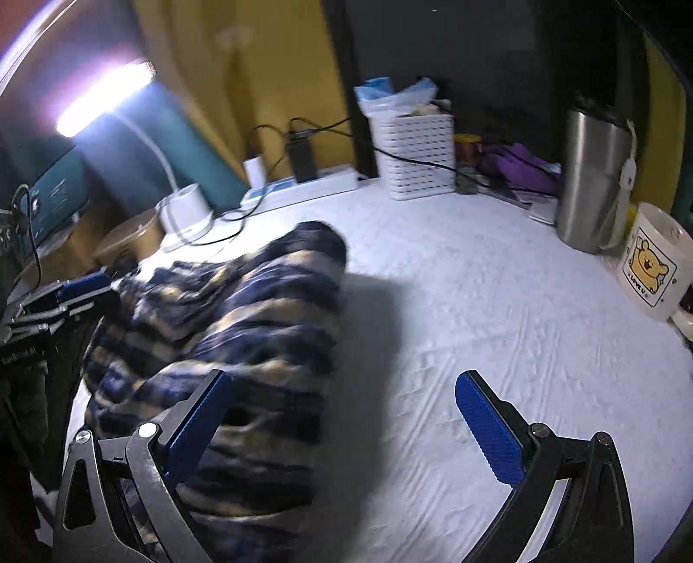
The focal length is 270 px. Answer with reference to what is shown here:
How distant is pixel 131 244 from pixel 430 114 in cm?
51.3

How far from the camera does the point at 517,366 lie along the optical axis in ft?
0.53

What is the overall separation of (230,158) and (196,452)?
0.44 m

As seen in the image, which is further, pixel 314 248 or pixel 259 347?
pixel 314 248

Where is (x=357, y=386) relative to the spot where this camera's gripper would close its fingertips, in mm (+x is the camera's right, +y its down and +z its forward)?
(9, 27, 49)

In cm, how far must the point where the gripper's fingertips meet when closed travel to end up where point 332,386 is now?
5.9

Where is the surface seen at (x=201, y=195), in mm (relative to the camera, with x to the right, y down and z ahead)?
(-253, -177, 405)

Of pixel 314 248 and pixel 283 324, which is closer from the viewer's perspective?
pixel 283 324

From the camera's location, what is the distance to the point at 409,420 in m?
0.15

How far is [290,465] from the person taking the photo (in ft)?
0.40

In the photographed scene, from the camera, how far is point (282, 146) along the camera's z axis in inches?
15.34

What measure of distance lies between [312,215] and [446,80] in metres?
0.32

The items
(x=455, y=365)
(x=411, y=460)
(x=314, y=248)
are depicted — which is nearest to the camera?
(x=411, y=460)

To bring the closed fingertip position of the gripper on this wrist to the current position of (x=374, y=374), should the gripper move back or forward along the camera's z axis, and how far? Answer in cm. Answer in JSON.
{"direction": "forward", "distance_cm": 5.3}

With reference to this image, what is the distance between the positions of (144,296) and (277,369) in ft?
0.41

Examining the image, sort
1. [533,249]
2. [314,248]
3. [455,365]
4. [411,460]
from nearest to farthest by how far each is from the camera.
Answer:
1. [411,460]
2. [455,365]
3. [314,248]
4. [533,249]

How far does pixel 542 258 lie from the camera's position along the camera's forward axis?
0.757 feet

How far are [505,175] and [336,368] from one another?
1.148 feet

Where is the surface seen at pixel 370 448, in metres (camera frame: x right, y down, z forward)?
(0.017, 0.096, 0.145)

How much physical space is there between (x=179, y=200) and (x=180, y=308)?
1.007 feet

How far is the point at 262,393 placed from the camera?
0.430 feet

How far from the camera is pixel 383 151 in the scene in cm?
31.7

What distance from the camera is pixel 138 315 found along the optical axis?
6.21 inches

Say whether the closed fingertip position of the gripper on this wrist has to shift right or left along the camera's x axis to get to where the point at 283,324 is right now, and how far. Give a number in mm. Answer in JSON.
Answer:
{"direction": "left", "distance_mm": 39}

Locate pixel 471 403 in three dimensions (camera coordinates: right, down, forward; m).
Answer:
(0.051, 0.043, 0.090)

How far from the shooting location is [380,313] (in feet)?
0.72

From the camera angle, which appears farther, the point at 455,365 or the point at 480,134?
the point at 480,134
